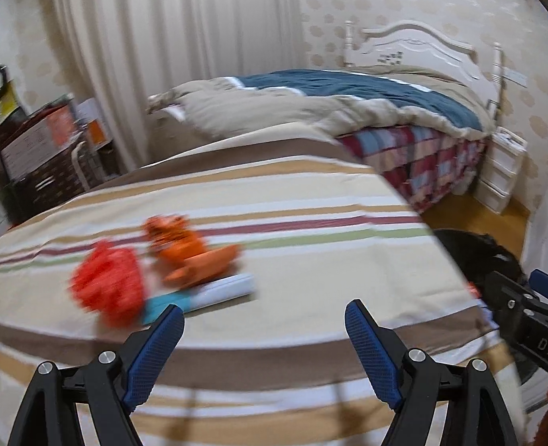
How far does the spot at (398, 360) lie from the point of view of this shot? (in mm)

67 mm

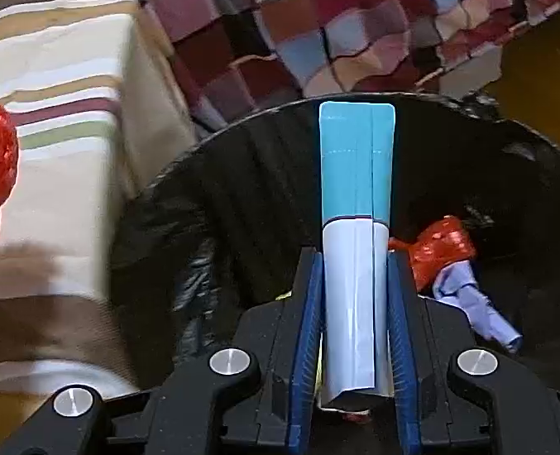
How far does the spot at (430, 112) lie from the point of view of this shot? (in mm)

314 mm

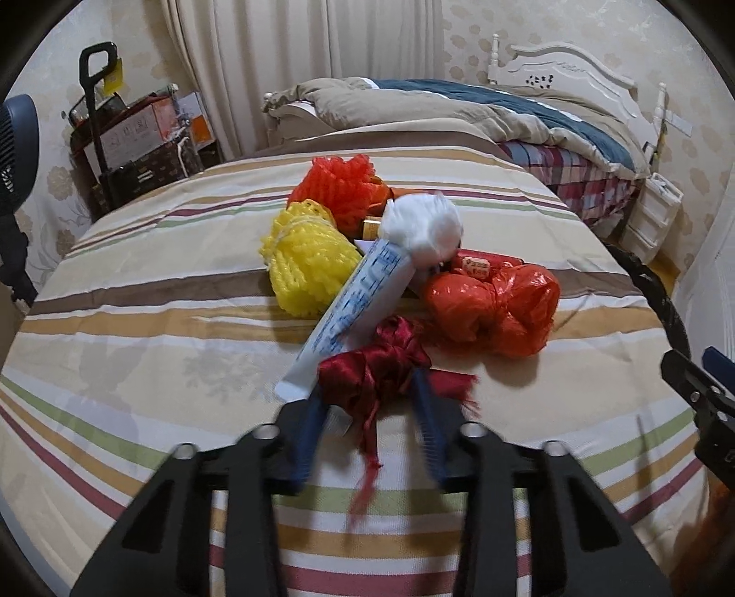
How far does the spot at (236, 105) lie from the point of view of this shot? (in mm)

1301 mm

